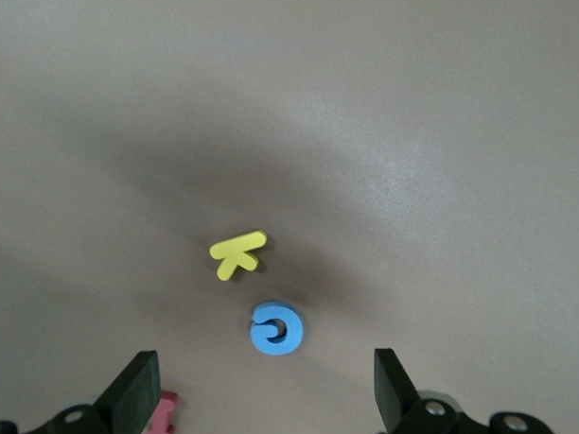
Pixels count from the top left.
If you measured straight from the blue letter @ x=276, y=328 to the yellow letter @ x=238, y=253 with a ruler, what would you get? ~2.0 inches
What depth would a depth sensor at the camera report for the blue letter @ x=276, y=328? ~8.5 inches
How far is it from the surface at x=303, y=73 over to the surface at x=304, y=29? ~0.9 inches
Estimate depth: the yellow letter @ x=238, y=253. ~8.3 inches
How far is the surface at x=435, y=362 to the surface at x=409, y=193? ~4.2 inches
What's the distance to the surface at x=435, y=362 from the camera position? ~8.7 inches
